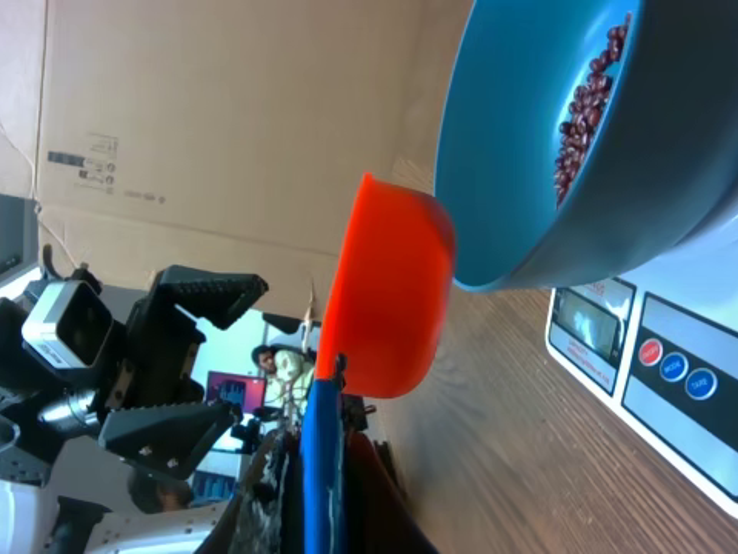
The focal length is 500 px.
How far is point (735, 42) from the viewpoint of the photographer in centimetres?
13.6

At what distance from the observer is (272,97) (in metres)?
0.919

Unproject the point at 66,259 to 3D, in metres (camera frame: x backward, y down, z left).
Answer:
(-0.950, -0.035, 0.602)

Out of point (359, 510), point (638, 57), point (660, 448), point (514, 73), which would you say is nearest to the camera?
point (359, 510)

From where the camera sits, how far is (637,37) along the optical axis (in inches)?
4.95

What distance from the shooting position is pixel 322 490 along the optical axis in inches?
2.67

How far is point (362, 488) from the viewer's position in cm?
6.9

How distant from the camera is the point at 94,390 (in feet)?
1.059

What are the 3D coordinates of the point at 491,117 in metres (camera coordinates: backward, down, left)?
(-0.280, -0.088, -0.067)

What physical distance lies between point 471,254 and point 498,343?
7.09 inches

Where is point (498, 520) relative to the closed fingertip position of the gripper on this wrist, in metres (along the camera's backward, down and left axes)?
(-0.267, 0.139, -0.099)

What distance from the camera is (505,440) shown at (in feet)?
1.219

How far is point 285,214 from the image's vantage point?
99.2cm

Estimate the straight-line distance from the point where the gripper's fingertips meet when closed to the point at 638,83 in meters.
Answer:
0.117

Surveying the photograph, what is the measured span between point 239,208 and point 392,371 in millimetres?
897

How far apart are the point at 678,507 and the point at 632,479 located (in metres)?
0.027

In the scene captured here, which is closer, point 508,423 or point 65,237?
point 508,423

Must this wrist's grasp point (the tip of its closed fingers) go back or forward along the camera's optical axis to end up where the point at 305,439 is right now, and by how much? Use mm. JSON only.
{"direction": "back", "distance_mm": 17}

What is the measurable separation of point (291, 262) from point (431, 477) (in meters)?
0.618

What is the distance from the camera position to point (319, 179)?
3.213ft

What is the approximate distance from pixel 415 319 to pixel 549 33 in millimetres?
199

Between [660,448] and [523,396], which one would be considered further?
[523,396]

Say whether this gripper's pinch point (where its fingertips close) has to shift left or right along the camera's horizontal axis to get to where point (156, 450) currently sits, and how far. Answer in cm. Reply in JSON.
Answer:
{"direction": "left", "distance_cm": 12.3}

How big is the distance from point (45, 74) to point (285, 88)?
1.402 ft

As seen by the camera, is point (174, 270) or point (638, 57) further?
point (174, 270)

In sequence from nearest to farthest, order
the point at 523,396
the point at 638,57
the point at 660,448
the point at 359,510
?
1. the point at 359,510
2. the point at 638,57
3. the point at 660,448
4. the point at 523,396

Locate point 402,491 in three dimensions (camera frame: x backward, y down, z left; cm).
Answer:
(-58.1, 24.8, -3.7)
